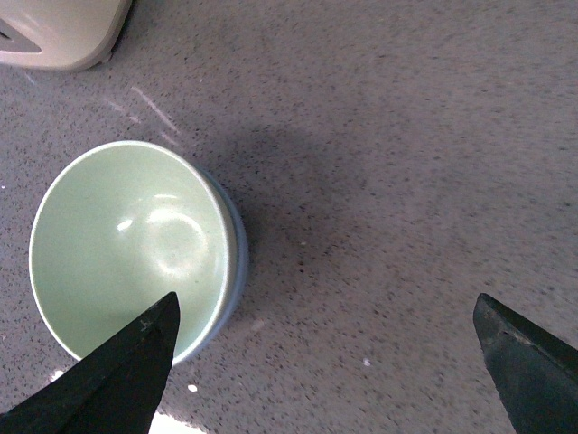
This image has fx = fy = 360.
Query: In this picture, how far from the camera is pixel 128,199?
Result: 255 mm
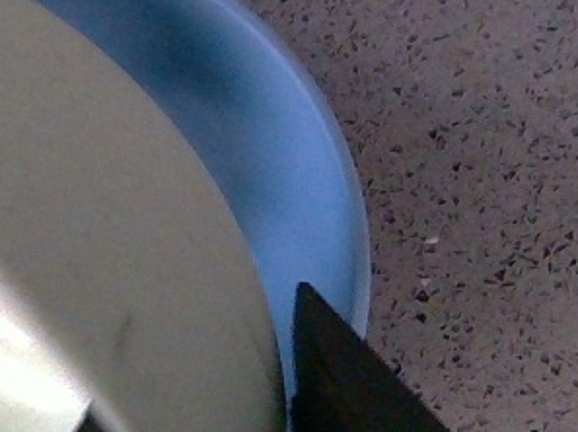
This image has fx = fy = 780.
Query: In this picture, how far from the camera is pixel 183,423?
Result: 70 mm
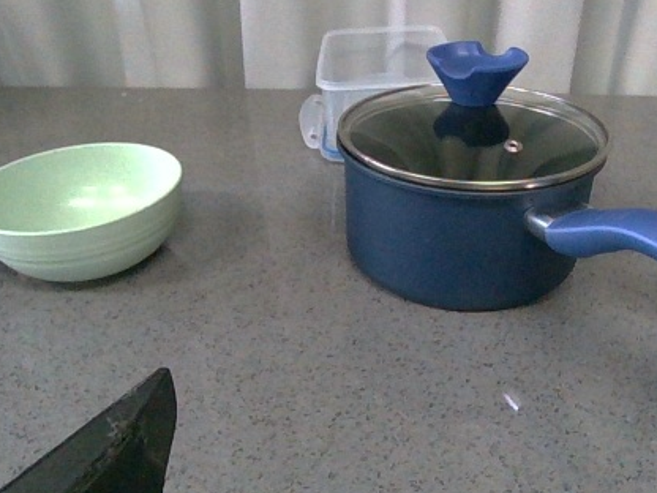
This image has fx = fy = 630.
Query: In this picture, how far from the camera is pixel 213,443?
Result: 302 mm
